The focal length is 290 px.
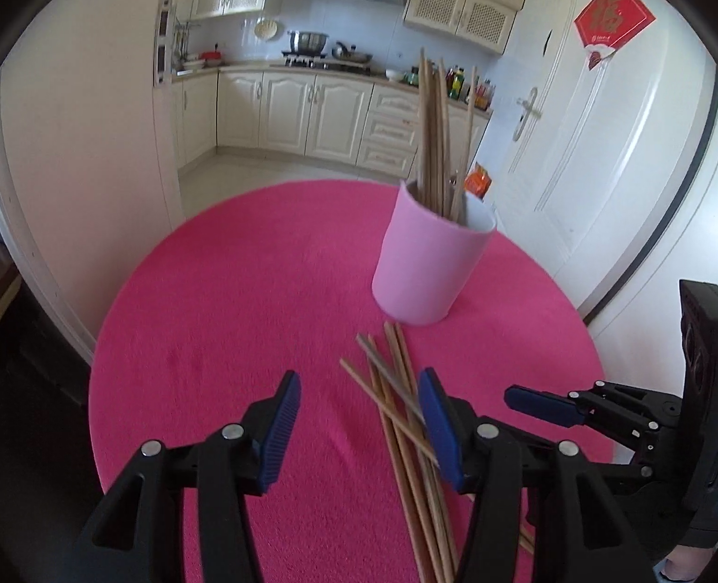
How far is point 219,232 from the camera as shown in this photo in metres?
0.279

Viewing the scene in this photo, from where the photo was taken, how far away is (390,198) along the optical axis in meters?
0.406

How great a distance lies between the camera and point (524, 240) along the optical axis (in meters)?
0.729

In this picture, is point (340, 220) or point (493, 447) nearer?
point (493, 447)

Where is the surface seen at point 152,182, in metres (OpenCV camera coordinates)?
(-0.306, -0.166, 0.324)

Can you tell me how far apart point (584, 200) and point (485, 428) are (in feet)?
2.137

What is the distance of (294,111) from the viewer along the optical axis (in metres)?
1.711

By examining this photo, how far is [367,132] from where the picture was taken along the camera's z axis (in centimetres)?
177.1

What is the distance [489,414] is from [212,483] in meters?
0.213

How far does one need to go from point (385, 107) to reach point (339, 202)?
1.689 metres

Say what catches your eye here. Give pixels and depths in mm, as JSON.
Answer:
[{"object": "pink cup", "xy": [432, 258], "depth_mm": 209}, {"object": "round pink table", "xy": [216, 318], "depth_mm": 211}, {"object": "white door", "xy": [589, 179], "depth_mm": 448}]

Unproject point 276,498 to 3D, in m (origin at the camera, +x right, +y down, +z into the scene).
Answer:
(-0.049, 0.122, 0.133)

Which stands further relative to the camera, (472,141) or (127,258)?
(472,141)

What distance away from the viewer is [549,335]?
0.908 feet

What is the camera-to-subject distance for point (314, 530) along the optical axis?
12.4 cm

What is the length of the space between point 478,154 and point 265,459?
6.715 feet

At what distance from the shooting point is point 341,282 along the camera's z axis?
26.8cm

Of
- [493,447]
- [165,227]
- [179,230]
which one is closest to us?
[493,447]
